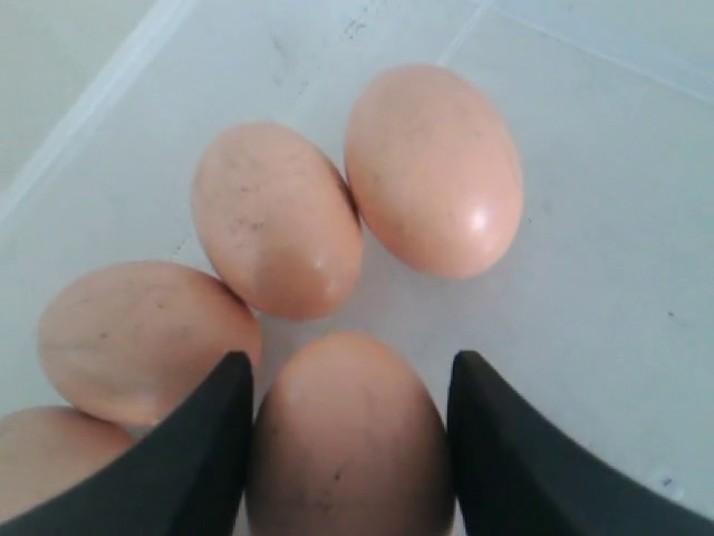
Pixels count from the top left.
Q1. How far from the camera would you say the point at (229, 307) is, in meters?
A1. 0.142 meters

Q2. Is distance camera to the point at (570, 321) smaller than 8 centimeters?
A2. no

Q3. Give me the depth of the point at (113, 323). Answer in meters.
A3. 0.132 meters

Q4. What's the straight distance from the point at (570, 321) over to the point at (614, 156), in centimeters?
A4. 5.1 centimeters

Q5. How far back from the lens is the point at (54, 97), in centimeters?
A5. 23.0 centimeters

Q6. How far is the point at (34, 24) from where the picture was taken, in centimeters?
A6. 24.9 centimeters

